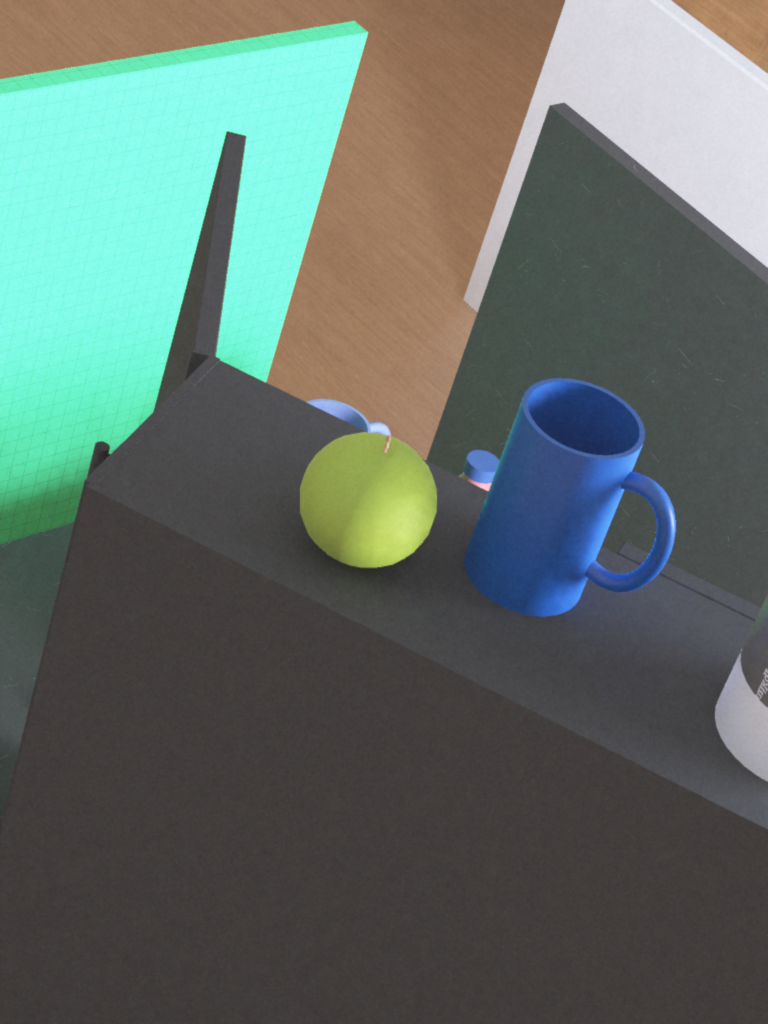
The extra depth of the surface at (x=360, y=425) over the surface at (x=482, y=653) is 1.1 m.
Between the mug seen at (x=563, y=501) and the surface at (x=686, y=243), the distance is 1.0 m.
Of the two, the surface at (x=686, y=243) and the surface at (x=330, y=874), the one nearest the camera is the surface at (x=330, y=874).
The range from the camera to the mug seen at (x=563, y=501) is 1.3 m.
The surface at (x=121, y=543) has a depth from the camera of 1.4 m.
